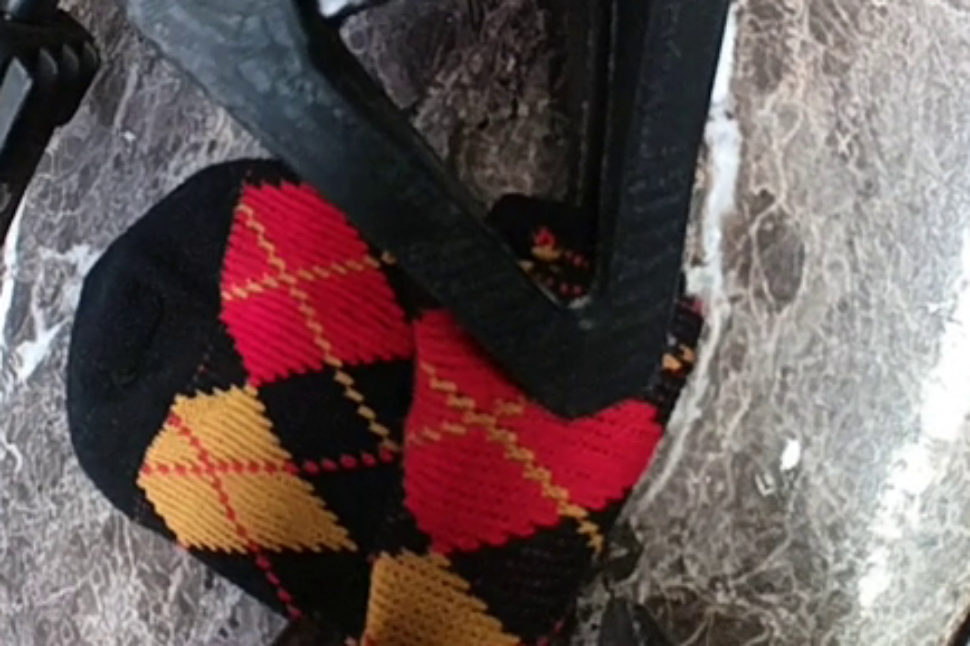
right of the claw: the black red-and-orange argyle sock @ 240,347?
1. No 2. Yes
1.
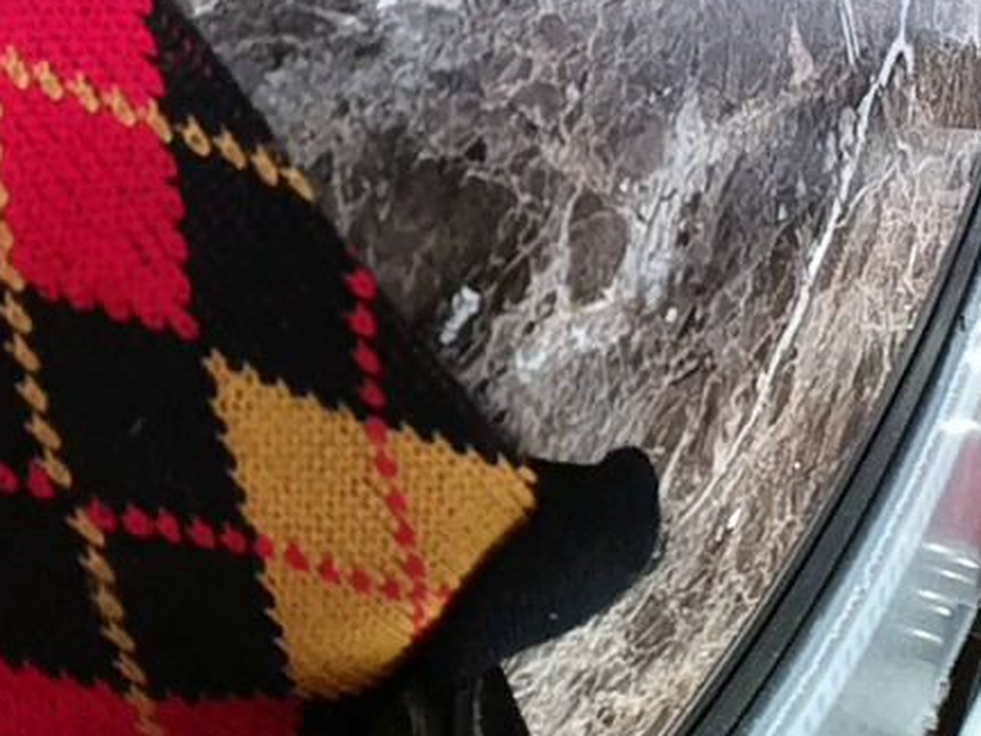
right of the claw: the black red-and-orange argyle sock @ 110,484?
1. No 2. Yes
1.
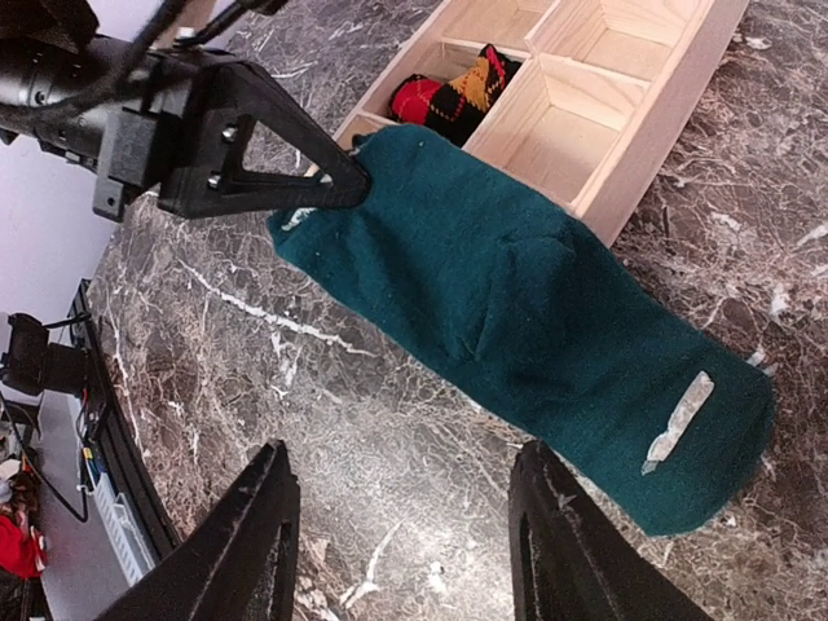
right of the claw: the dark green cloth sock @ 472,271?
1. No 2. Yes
2.
